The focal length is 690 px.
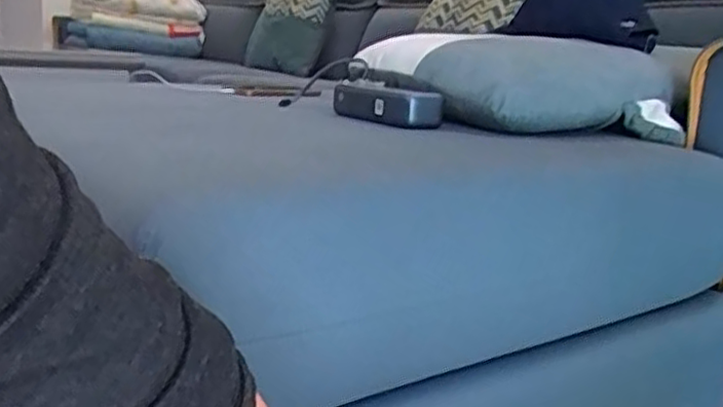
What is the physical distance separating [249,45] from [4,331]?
101.99 inches

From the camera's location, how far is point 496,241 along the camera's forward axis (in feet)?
2.990

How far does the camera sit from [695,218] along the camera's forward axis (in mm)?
789

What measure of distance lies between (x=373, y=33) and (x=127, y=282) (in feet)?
6.746

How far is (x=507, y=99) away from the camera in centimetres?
72.3

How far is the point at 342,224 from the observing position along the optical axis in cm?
106.4

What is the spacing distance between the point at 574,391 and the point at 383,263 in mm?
475

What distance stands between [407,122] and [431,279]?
33.7 centimetres

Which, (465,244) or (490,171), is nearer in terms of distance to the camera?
(490,171)

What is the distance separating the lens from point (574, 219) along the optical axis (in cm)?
85.1

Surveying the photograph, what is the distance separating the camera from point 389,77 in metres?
0.857

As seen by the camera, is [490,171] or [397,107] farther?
[490,171]

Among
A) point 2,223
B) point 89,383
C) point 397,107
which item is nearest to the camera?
point 2,223

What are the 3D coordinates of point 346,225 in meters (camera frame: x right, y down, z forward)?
(-0.023, 0.034, 1.066)

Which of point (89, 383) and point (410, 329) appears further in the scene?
point (410, 329)

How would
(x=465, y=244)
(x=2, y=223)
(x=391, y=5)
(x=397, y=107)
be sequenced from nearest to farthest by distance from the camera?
(x=2, y=223), (x=397, y=107), (x=465, y=244), (x=391, y=5)

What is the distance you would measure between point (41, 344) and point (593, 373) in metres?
0.541

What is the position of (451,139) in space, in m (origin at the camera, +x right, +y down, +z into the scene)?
(0.109, -0.078, 0.830)

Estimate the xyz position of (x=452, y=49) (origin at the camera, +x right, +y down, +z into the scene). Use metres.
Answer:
(0.109, -0.185, 0.826)

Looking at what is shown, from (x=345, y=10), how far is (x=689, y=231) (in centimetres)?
169.5

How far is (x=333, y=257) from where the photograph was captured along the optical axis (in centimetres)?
109.8

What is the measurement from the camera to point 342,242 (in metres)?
1.081

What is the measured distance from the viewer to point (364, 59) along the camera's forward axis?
0.936 m
